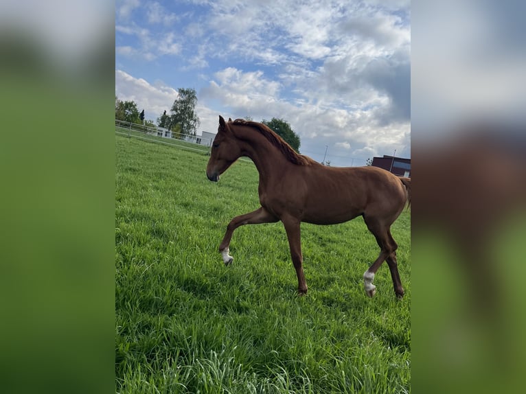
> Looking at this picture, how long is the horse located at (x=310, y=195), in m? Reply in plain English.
It's about 2.00 metres long.
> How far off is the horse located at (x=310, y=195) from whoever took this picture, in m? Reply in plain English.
It's about 3.26 metres away.
